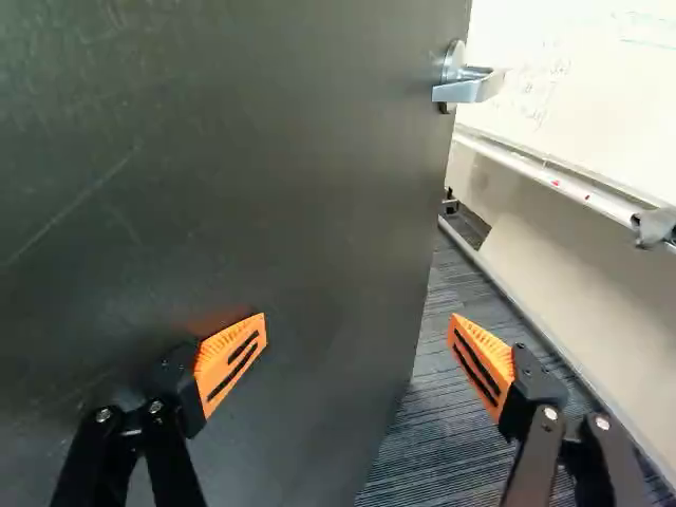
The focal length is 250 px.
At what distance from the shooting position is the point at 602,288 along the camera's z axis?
2.836 ft

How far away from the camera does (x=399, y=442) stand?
86.0 centimetres

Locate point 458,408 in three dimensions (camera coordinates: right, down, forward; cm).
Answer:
(41.5, 53.4, 92.7)

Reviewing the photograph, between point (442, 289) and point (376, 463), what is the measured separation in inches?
35.06

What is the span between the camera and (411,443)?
855mm

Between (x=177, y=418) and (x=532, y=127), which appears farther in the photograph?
(x=532, y=127)

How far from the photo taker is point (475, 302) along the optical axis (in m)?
1.313

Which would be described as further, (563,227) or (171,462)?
(563,227)

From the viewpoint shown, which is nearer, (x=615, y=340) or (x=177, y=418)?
(x=177, y=418)

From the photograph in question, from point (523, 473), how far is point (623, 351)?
1158 millimetres

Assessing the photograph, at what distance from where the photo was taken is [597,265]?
34.51 inches

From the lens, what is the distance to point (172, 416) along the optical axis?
3.98 inches

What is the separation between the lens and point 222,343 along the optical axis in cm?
14.3

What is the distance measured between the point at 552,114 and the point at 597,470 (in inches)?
43.73

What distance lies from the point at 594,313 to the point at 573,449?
115.0 cm

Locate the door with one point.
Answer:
(233, 180)

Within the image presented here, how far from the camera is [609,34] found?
2.027 ft

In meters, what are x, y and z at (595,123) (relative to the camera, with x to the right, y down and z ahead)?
(0.713, -0.407, 0.698)
